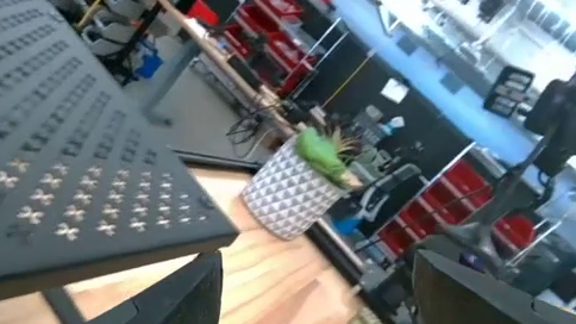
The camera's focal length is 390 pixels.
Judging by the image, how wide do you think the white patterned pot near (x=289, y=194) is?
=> 0.12 m
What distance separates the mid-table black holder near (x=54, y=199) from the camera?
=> 0.13 m
